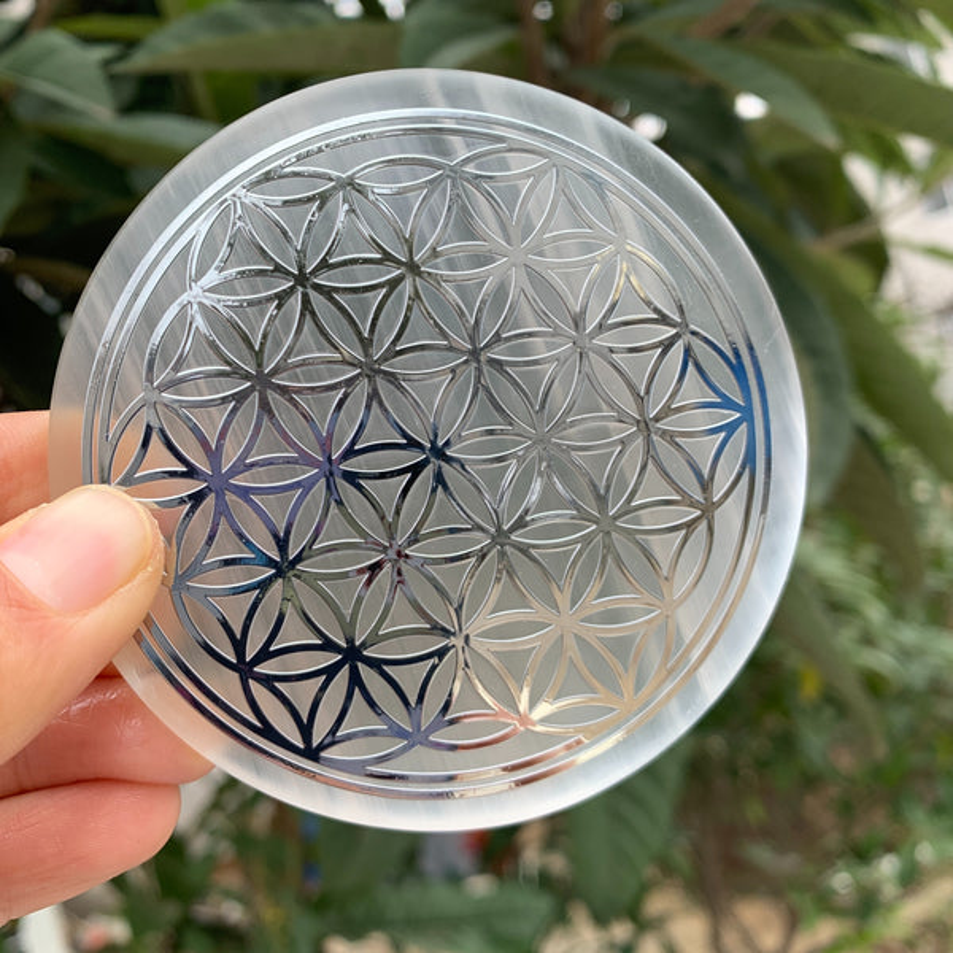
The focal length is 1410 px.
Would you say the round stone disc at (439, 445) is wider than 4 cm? yes
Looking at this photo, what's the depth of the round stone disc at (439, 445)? about 15.6 cm
